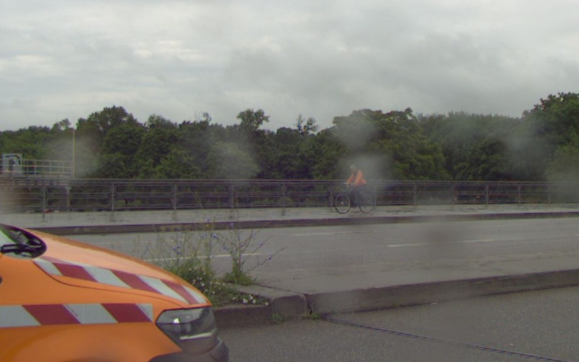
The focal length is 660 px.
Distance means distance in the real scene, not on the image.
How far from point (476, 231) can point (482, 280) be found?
7.78 meters

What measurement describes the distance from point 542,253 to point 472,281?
1858 millimetres

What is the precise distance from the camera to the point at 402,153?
258 ft

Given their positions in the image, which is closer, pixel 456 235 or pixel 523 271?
pixel 523 271

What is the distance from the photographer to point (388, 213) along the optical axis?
22.5 m

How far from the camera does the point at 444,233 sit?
47.1ft

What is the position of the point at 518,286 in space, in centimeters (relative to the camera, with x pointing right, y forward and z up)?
(256, 750, -113)

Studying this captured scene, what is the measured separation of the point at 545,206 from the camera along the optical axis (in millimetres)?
26954

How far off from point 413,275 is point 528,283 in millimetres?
1578

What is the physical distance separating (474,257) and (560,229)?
342 inches

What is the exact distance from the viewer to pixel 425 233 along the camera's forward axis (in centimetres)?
1405

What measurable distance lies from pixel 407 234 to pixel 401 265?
6.66 metres

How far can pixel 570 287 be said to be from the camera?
294 inches

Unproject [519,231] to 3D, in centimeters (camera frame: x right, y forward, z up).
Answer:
(512, 1484, -108)

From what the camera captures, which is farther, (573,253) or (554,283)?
(573,253)

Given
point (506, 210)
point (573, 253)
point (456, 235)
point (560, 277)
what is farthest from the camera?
point (506, 210)

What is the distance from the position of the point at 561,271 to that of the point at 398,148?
71.7m

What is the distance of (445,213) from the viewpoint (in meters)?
24.0

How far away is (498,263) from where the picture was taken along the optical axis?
7771mm

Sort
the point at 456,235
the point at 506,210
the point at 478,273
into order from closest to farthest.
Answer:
1. the point at 478,273
2. the point at 456,235
3. the point at 506,210

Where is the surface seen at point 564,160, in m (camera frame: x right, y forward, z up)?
(25.94, 62.82, 1.91)

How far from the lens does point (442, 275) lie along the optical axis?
7.20 metres

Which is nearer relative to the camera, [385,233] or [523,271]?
[523,271]
